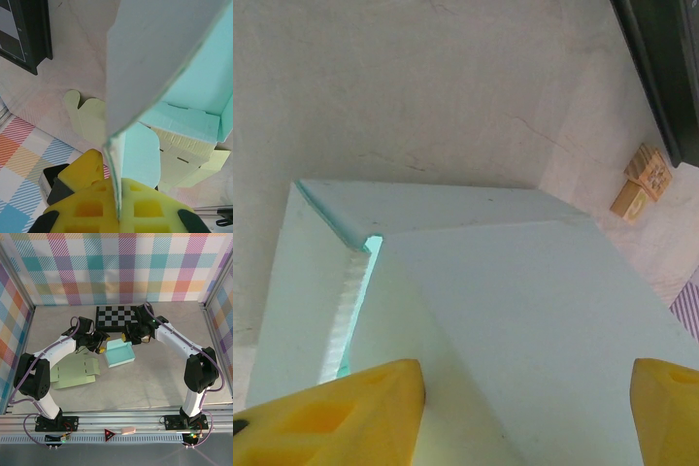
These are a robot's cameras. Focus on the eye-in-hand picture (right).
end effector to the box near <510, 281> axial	4 cm.
